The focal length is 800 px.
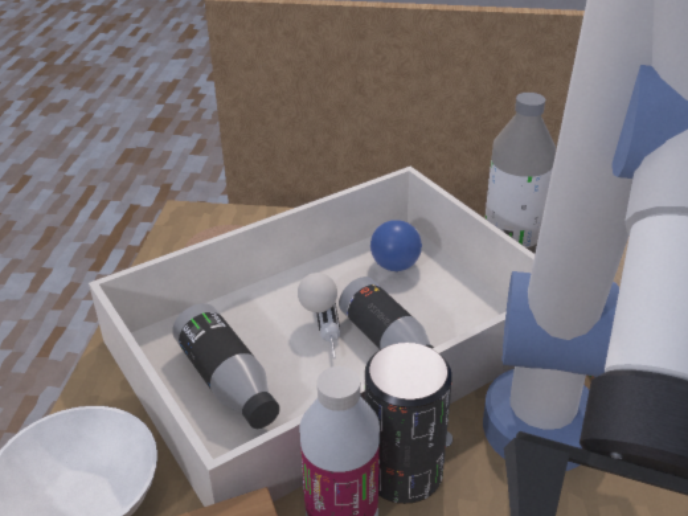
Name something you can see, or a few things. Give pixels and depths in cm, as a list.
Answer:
- bowl (70, 478): 67.1 cm
- can (409, 418): 58.3 cm
- ball (316, 293): 77.6 cm
- bottle (521, 172): 83.3 cm

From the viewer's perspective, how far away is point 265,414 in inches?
27.19

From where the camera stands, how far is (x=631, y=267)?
37.3cm

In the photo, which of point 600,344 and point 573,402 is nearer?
point 600,344

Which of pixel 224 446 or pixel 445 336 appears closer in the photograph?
pixel 224 446

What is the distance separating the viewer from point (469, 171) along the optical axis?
4.118ft

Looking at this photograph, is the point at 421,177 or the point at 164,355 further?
the point at 421,177

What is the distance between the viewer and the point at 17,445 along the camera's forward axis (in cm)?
65.7

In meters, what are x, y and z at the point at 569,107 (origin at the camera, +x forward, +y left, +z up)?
(0.439, -0.126, 0.084)

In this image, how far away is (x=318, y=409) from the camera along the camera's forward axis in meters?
0.561

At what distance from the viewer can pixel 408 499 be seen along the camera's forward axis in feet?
2.104

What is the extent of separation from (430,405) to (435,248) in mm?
360

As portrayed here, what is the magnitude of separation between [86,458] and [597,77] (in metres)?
0.516

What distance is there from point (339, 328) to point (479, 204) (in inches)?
22.38

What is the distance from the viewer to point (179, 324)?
0.761 metres

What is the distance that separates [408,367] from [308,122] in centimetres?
70.9

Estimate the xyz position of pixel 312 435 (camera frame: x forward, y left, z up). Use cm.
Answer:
(56.3, 2.2, -12.5)

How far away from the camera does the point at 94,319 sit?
2240mm
